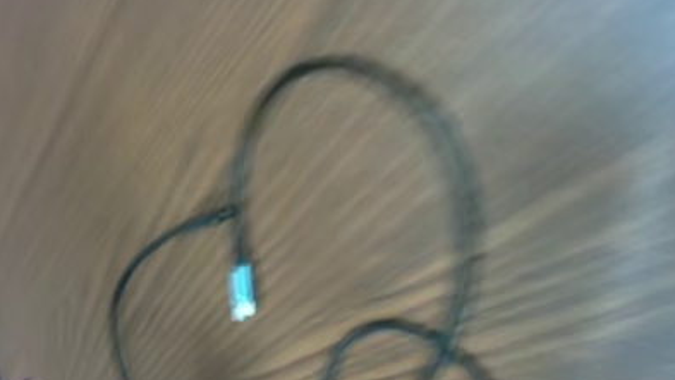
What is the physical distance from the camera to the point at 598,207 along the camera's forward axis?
177mm

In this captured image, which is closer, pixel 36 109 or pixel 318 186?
pixel 318 186

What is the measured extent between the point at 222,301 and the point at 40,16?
22.1cm

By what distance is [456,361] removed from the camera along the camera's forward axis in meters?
0.22

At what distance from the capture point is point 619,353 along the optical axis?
183 millimetres

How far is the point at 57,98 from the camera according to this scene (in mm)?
374

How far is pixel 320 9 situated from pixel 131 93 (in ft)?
0.48

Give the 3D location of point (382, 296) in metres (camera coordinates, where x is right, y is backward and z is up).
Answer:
(0.020, -0.241, -0.047)

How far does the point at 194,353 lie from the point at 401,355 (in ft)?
0.51

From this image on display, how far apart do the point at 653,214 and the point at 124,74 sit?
10.87 inches

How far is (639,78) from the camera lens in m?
0.16

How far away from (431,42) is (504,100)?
0.112ft

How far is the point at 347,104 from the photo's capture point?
0.754ft

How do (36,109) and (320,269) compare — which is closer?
(320,269)

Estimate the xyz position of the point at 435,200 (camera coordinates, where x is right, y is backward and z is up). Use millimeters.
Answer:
(38, -214, -4)

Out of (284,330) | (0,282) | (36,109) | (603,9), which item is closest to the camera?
(603,9)

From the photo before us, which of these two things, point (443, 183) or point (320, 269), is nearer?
point (443, 183)

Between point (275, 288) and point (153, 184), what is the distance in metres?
0.10

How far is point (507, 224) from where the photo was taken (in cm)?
19.8

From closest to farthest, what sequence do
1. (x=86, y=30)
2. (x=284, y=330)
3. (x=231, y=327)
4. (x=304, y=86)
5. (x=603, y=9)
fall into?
(x=603, y=9)
(x=304, y=86)
(x=284, y=330)
(x=231, y=327)
(x=86, y=30)

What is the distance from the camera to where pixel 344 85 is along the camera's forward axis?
22.9 centimetres

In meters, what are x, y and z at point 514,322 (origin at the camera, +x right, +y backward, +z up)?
(0.066, -0.204, -0.049)

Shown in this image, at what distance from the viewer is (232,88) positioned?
0.27 metres
